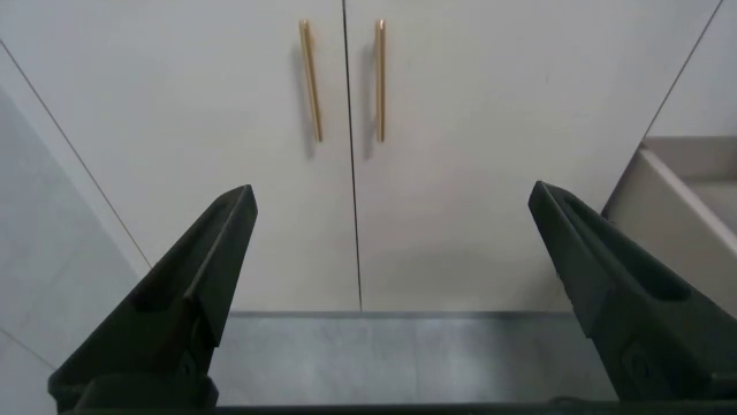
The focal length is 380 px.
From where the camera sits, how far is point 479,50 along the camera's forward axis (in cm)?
41.2

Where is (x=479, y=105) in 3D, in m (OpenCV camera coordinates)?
(0.137, -0.131, 0.459)

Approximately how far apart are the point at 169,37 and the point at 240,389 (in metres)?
0.698

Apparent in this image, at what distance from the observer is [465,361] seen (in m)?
0.842

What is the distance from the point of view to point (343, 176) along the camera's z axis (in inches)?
21.21

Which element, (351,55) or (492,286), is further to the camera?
(492,286)

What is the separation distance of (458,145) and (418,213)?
0.448 feet

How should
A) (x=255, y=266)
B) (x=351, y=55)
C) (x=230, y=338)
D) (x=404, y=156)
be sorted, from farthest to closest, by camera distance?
(x=230, y=338) > (x=255, y=266) > (x=404, y=156) > (x=351, y=55)

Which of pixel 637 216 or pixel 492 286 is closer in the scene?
pixel 637 216

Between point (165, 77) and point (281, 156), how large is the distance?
16.2 centimetres

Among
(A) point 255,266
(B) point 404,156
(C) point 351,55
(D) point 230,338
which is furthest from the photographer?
(D) point 230,338

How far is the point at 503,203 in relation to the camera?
581 millimetres

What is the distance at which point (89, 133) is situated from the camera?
48.0 centimetres

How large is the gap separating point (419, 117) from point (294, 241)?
1.001 ft

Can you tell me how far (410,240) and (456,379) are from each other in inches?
14.95

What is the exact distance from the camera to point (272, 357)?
0.850m

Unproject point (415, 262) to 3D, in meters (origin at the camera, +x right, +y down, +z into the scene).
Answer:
(0.087, 0.090, 0.688)

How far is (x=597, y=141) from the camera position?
0.500m

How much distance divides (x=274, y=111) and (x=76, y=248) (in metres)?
0.374

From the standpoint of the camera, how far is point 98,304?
59.9 cm

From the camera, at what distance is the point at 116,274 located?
0.642 metres

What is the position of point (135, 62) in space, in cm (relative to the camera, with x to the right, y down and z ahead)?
(-25.9, -16.8, 41.7)

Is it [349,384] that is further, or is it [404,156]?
[349,384]
